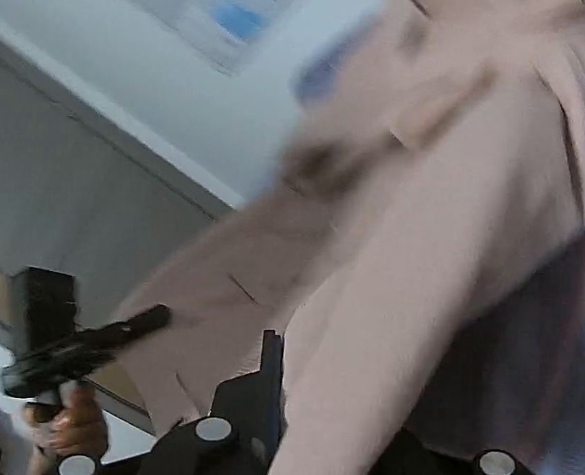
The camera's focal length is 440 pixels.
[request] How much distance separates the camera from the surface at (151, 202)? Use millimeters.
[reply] 1573
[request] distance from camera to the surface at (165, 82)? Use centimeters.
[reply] 113.3
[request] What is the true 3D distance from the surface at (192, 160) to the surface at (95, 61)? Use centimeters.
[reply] 53.1
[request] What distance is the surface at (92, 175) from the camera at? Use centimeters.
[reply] 150.4
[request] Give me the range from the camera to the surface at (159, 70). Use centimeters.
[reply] 108.1
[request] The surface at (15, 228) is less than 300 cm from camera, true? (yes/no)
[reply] yes
